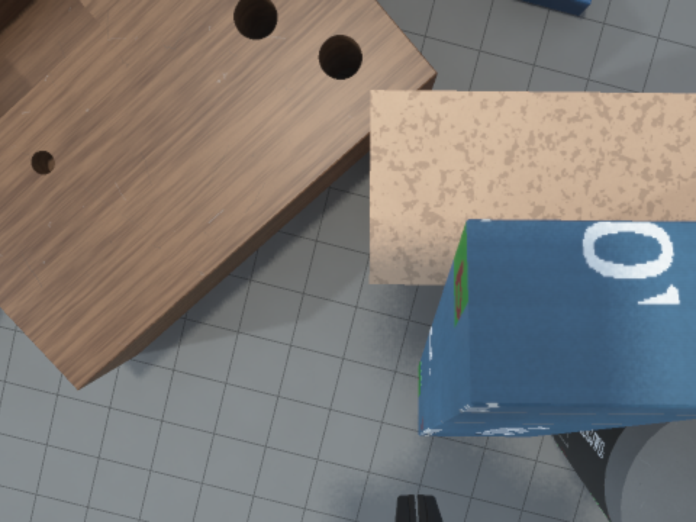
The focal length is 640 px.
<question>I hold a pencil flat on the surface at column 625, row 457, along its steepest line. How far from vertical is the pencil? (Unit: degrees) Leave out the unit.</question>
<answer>0</answer>
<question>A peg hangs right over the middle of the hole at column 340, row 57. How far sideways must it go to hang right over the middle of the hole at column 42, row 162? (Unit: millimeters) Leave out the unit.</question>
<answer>118</answer>
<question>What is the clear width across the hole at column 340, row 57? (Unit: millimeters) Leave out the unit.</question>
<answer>16</answer>
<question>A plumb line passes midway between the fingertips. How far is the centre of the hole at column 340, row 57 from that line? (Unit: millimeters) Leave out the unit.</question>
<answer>129</answer>
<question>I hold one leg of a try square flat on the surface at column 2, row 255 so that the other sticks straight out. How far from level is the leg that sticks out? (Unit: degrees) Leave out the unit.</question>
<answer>90</answer>
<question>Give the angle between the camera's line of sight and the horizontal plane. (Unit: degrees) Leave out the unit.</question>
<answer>83</answer>
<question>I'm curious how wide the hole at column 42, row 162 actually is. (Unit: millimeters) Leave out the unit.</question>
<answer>9</answer>
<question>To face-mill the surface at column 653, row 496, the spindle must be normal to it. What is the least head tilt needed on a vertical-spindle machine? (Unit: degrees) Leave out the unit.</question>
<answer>58</answer>
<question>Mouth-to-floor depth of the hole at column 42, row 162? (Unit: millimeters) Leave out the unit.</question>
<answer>12</answer>
